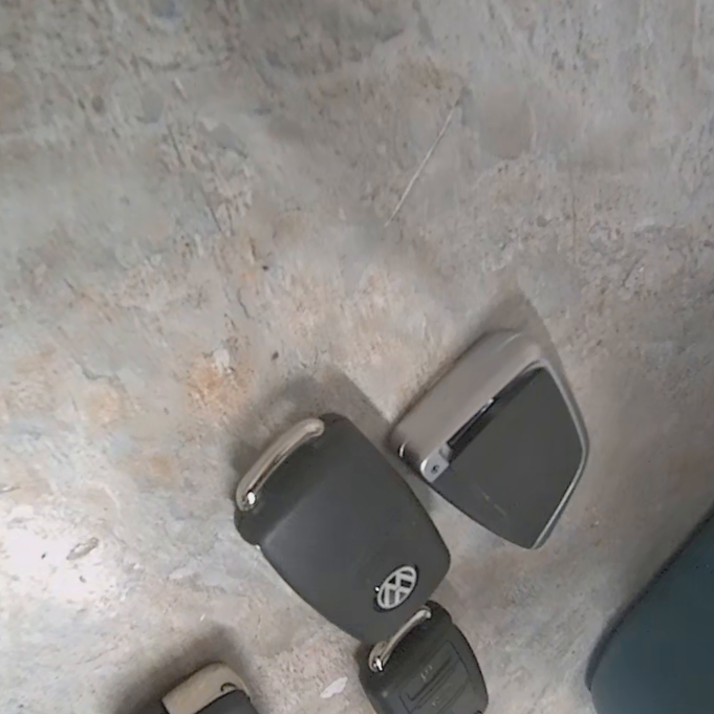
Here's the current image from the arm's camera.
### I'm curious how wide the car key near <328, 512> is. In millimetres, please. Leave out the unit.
32

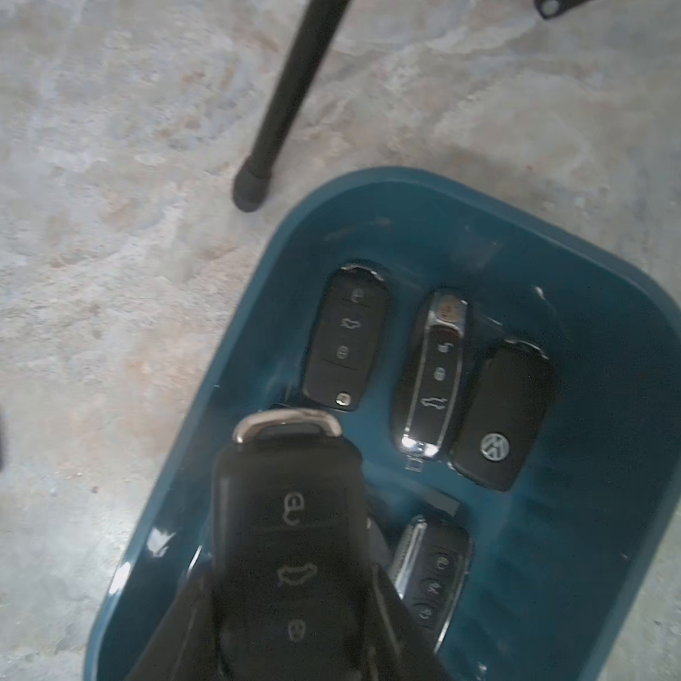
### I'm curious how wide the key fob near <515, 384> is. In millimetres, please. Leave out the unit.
33

